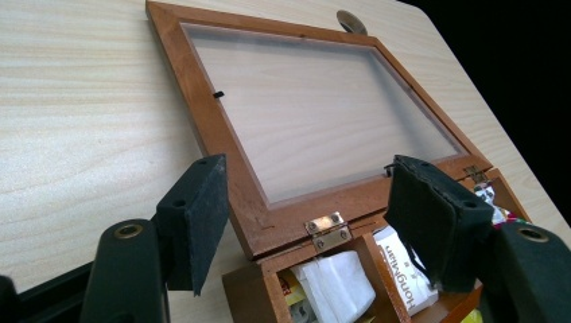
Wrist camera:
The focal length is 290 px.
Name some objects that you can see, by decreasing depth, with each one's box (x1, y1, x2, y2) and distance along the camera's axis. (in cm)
round metal object: [337, 11, 368, 35], 37.2 cm
wooden box: [147, 1, 528, 322], 24.9 cm
white tissue packet: [374, 226, 438, 316], 17.6 cm
yellow packet: [277, 269, 306, 306], 14.0 cm
white tissue packet: [291, 250, 376, 323], 14.0 cm

